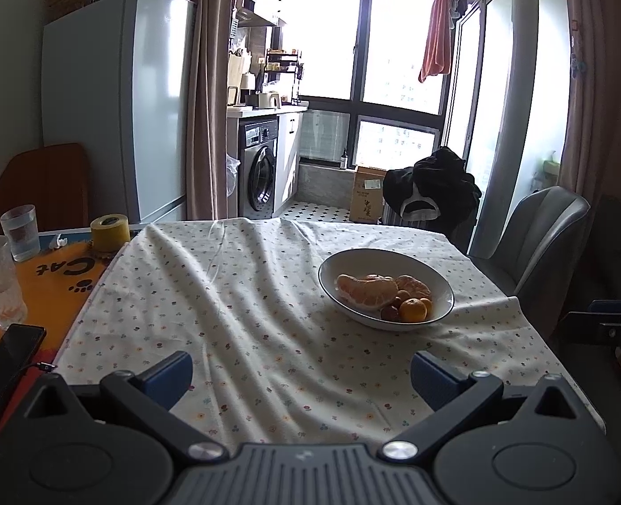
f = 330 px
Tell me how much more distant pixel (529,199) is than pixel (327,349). 81.3 centimeters
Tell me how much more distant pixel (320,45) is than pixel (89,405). 259.3 centimeters
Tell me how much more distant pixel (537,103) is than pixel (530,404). 103.7 centimeters
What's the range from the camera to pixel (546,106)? 109.1 centimeters
